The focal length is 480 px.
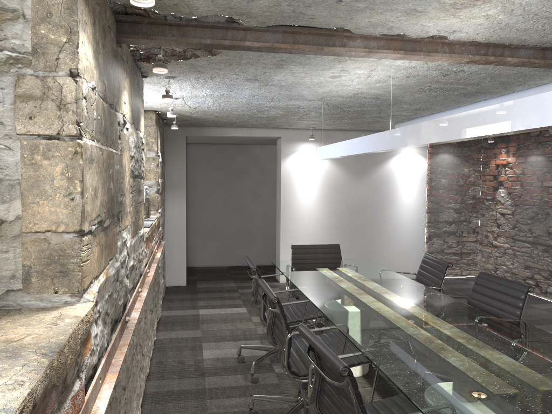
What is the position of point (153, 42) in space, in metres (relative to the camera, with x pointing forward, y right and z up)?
(2.17, -0.56, 0.74)

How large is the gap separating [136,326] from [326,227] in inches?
166

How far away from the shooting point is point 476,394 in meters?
1.66

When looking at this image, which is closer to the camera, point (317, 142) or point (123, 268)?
point (123, 268)

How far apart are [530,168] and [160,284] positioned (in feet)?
13.1

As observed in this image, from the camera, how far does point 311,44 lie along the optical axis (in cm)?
230

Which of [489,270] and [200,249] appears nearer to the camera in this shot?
[489,270]

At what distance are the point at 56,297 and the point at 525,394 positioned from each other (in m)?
1.58

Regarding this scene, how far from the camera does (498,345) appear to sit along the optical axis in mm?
2149

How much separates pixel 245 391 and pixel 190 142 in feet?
16.3

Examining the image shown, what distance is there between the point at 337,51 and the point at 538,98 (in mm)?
977

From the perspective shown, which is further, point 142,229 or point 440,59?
point 142,229

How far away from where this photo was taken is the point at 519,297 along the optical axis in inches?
111

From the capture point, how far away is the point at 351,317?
2.58 meters

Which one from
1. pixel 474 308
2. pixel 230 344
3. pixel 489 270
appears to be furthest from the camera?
pixel 489 270

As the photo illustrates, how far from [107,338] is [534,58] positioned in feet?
8.10

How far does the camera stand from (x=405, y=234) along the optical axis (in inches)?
275

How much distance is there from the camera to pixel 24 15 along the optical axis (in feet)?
4.35

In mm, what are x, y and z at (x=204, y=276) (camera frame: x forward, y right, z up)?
(7114, -1063, -1031)

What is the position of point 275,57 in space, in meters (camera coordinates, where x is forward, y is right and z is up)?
(2.77, 0.00, 0.86)

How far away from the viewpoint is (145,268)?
317 centimetres

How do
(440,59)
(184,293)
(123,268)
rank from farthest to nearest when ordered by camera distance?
1. (184,293)
2. (440,59)
3. (123,268)

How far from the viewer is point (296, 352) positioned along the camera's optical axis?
9.27 feet
